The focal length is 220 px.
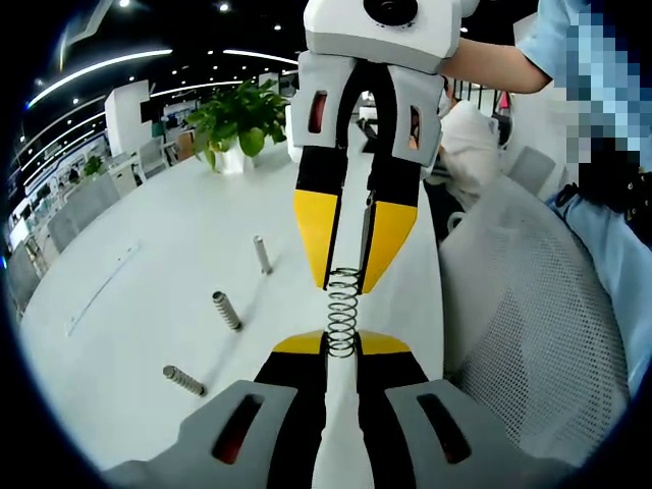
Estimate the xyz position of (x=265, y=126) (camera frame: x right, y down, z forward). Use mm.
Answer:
(-205, -332, 554)

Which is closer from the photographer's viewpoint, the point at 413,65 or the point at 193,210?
the point at 413,65

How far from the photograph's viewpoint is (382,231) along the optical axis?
0.330ft

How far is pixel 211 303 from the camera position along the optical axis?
9.55 inches

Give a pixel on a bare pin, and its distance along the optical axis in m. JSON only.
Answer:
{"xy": [262, 256], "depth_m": 0.265}

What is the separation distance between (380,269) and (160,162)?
138.96 inches

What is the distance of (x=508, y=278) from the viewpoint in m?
0.18

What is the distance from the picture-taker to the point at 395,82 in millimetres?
91

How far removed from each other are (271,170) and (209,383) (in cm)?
60.4

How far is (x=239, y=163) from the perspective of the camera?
61.2 centimetres

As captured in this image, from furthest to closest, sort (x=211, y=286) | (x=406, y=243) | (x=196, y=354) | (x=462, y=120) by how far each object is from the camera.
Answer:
(x=462, y=120) > (x=406, y=243) > (x=211, y=286) > (x=196, y=354)

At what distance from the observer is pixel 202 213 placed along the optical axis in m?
0.43

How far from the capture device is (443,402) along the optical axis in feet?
0.14

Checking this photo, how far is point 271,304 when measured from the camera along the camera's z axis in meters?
0.25

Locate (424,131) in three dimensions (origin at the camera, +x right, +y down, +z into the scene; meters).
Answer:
(0.046, -0.055, 0.094)

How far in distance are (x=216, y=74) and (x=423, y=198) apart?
6772mm

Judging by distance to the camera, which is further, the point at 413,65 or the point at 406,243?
the point at 406,243

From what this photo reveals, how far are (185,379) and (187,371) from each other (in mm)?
46
